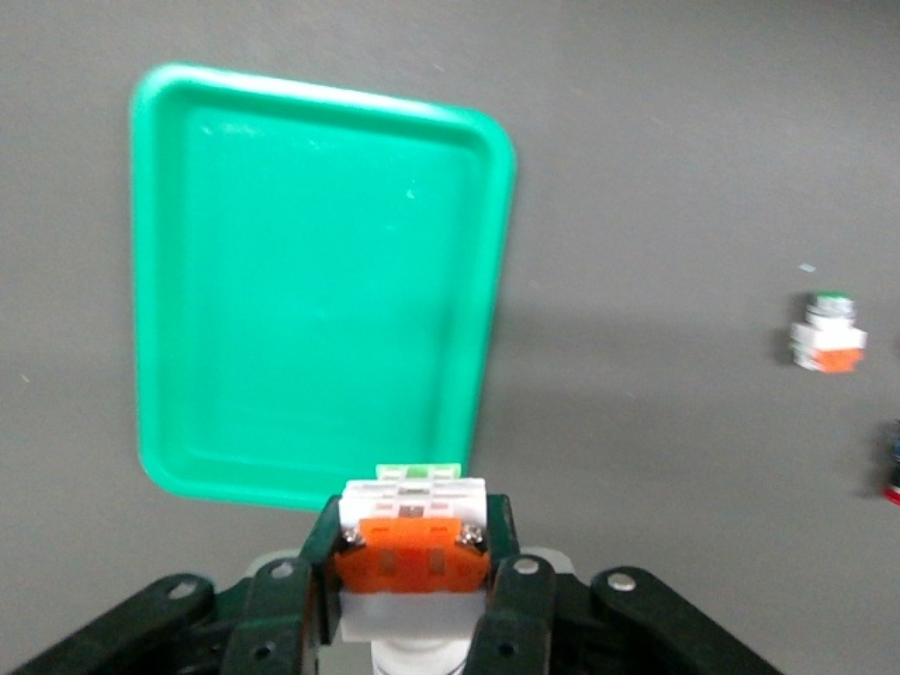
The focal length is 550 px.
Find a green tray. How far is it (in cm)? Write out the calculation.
Pixel: (319, 225)
Edge pixels: (268, 504), (331, 89)
Span in the image = √((331 − 268)² + (504 − 89)²) = 420 px
Real span ≈ 33.3 cm
Depth = focal length × real span / span in the image = 550 × 33.3 / 420 = 43.6 cm
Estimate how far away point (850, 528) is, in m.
0.523
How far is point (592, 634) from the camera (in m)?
0.105
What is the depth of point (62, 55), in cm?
37.8
